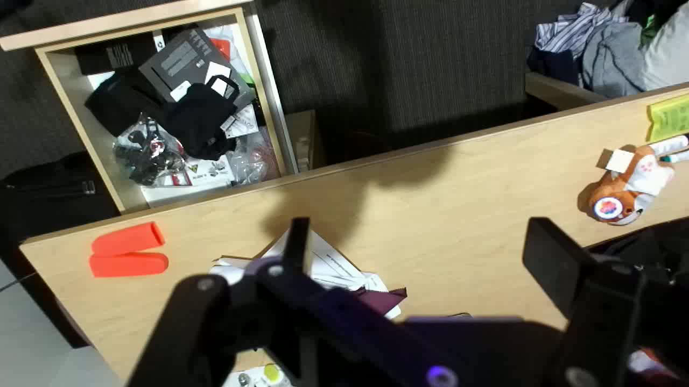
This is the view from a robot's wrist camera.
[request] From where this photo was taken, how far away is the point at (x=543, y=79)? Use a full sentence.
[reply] The camera sees the point at (x=543, y=79) at a depth of 121.0 cm.
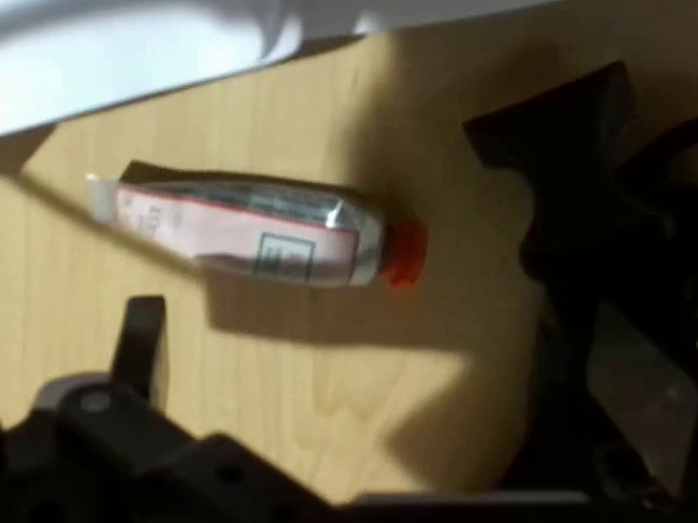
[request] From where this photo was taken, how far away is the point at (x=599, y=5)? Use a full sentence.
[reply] The camera sees the point at (x=599, y=5) at a depth of 18.3 cm.
